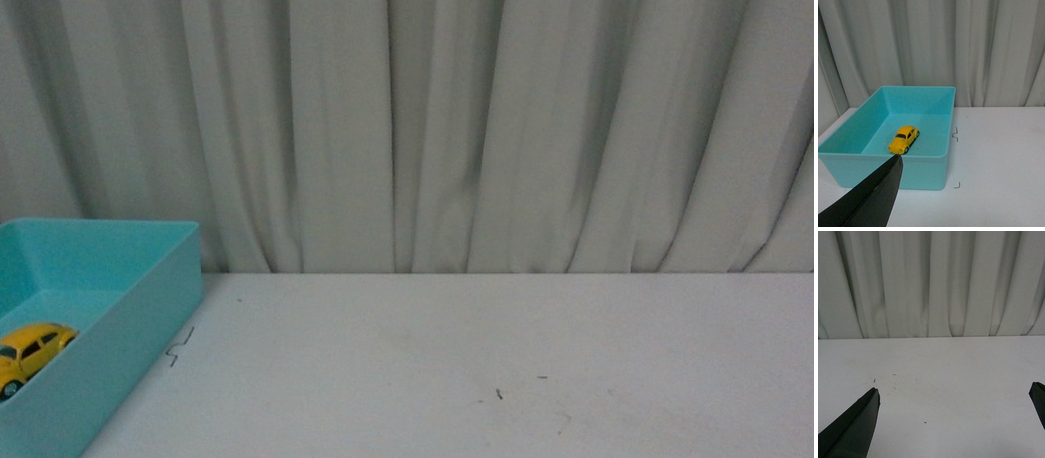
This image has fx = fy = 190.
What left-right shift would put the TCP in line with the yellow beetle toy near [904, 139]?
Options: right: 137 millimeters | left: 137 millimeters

left: 137 millimeters

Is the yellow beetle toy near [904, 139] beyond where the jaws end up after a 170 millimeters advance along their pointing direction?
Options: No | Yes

Yes

